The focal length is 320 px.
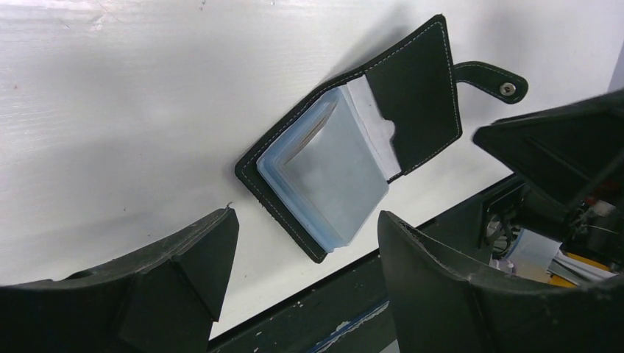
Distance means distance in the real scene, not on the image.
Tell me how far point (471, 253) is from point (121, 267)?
42.0 centimetres

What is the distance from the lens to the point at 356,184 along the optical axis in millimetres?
230

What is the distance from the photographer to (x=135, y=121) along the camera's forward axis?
0.143m

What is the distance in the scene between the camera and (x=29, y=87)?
0.119 meters

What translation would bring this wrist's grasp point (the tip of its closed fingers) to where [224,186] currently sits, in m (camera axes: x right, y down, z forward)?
(-0.047, -0.013, 0.030)

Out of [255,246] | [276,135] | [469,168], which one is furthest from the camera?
[469,168]

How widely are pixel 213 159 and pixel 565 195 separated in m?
0.222

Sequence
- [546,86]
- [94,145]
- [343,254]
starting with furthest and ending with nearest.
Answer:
[546,86] > [343,254] > [94,145]

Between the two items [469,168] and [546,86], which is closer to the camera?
[469,168]

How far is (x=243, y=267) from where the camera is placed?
20.5cm

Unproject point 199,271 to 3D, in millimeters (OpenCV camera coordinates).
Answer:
(-38, 29, 102)

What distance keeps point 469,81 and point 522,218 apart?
0.283m

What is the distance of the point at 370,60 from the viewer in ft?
0.641

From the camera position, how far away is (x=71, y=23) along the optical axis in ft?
0.393

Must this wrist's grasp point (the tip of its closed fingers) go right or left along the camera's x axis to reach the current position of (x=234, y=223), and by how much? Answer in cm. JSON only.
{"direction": "left", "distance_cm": 3.2}

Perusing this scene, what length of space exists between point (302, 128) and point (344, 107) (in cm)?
3.3

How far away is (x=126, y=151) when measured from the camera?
0.144 meters

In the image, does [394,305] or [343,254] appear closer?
[394,305]

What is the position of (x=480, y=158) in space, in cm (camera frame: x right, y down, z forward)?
(17.7, -2.4, 34.4)

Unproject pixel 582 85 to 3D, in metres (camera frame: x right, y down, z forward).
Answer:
(0.381, -0.136, 0.452)

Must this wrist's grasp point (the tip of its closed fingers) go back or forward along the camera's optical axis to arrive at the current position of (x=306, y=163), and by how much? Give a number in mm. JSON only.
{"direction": "forward", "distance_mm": 45}

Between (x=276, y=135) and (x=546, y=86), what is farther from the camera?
(x=546, y=86)

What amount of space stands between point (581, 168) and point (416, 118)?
0.108 metres

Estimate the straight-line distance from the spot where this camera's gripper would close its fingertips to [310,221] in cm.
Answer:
6.4

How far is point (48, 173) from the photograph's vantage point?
130 mm

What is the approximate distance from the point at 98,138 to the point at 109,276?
0.092 meters

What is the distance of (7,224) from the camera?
12.8 cm
